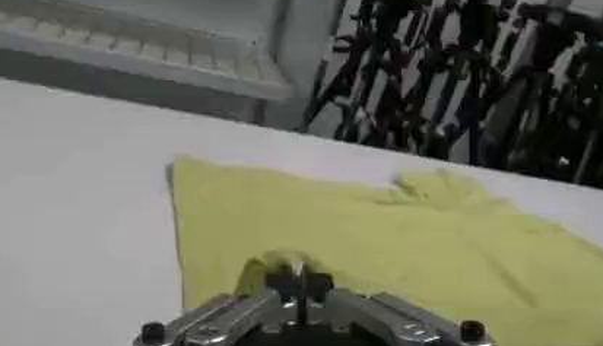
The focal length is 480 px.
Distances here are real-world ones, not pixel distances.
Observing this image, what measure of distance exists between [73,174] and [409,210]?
0.36m

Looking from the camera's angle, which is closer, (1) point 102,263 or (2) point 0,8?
(1) point 102,263

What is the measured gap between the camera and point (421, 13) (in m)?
1.14

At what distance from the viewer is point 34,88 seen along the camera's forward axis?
1.840 ft

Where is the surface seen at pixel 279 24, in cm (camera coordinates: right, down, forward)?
(-6.5, -43.0, 138.0)

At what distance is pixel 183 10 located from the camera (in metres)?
1.34

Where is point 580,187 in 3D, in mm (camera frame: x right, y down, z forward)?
(472, 24, 849)

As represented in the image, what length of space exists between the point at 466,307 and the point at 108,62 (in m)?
0.87

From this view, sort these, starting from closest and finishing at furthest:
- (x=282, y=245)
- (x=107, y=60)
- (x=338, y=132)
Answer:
1. (x=282, y=245)
2. (x=107, y=60)
3. (x=338, y=132)

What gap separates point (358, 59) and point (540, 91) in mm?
591

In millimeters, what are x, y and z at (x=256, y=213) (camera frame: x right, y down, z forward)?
(-43, 38, 450)

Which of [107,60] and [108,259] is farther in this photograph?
[107,60]

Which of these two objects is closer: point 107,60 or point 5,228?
point 5,228

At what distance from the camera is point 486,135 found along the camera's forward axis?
162.5 centimetres

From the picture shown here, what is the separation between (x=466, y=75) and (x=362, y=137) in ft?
1.26

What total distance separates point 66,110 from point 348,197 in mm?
336

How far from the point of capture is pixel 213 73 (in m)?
1.05

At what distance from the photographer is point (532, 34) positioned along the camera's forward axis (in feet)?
5.07

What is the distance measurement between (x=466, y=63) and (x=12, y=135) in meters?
1.22

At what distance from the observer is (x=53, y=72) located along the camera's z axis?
128.2 centimetres

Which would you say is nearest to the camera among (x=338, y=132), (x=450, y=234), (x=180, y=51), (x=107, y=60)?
(x=450, y=234)

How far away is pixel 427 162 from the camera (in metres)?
0.73

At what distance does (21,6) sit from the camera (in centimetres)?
109.7
